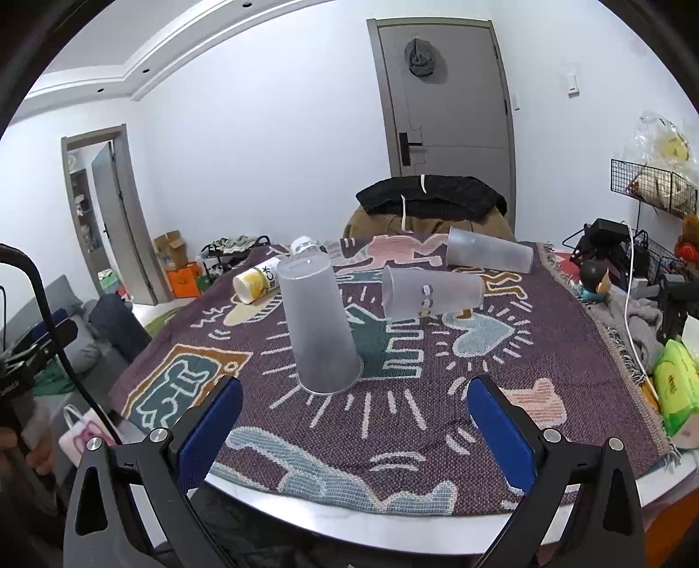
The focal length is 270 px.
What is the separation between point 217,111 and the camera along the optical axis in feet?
5.255

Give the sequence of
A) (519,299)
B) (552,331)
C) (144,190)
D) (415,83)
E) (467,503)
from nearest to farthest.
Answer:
(467,503) < (552,331) < (519,299) < (415,83) < (144,190)

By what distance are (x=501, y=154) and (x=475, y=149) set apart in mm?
195

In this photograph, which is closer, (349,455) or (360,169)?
(349,455)

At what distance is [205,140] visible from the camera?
1.753 m

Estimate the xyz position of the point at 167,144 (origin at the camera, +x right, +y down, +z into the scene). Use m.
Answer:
(-1.768, -1.480, 1.778)

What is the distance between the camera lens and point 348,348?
1.000ft

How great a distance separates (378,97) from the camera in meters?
1.435

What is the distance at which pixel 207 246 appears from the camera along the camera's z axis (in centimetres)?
208.8

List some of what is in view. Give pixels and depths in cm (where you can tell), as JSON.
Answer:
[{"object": "frosted cup", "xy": [319, 326], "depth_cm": 27.5}, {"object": "patterned cloth", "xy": [437, 393], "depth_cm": 27.9}, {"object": "green packet", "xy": [675, 385]}]

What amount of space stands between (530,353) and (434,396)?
150 mm

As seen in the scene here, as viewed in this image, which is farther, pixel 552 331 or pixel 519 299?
pixel 519 299

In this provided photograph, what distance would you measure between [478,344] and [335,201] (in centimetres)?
177.0

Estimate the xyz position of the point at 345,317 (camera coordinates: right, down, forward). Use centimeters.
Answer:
(-0.9, 1.9, 29.8)

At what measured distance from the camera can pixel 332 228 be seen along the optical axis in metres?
2.014

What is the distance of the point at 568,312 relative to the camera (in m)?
0.345

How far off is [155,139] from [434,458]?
3081 millimetres

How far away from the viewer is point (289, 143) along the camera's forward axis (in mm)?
1708
